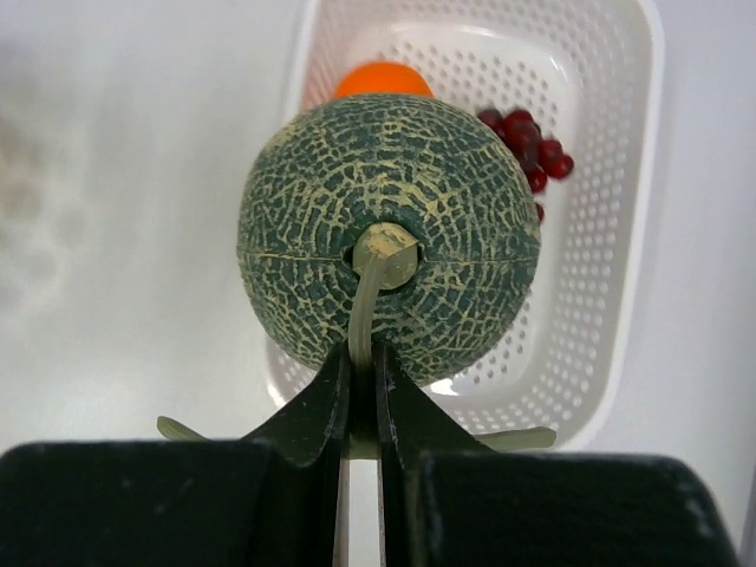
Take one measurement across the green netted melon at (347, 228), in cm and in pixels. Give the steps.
True size ~ 10.2 cm
Edge pixels: (241, 211), (536, 259)
Size in the image = sqrt((536 - 241)**2 + (259 - 211)**2) = 299 px
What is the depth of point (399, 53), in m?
0.377
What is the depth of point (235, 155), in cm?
37.5
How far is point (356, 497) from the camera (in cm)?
7.9
